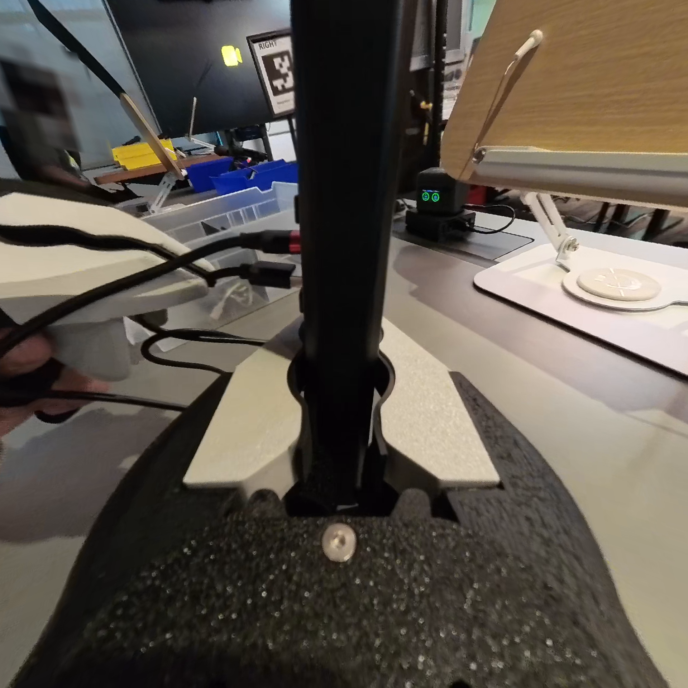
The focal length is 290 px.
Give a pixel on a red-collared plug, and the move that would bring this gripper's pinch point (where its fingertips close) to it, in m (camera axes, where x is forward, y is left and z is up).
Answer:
(277, 240), offset (-0.049, 0.023, 0.022)

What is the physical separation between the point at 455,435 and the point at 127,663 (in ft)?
0.23

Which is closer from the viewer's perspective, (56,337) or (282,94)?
(56,337)

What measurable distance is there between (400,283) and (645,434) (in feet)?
0.85

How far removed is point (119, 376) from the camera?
126 millimetres

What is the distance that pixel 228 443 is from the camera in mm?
71

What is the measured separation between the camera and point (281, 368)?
0.10 meters

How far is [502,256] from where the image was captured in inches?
15.37

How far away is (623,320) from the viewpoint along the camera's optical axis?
25.1 centimetres

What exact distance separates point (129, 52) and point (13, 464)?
3918mm

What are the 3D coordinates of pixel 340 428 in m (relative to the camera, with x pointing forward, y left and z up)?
(0.104, 0.001, -0.031)

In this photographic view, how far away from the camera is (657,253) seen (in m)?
0.34

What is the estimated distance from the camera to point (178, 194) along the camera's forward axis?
1.38 meters

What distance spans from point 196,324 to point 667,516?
0.39 m

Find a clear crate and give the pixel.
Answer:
[230, 212]

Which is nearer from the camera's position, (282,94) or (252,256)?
(252,256)

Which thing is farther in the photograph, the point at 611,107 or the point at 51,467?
the point at 51,467

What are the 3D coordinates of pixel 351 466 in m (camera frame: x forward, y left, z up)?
(0.112, -0.003, -0.047)

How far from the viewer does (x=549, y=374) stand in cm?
22.3

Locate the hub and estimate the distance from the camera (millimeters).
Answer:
[342, 186], 67 millimeters
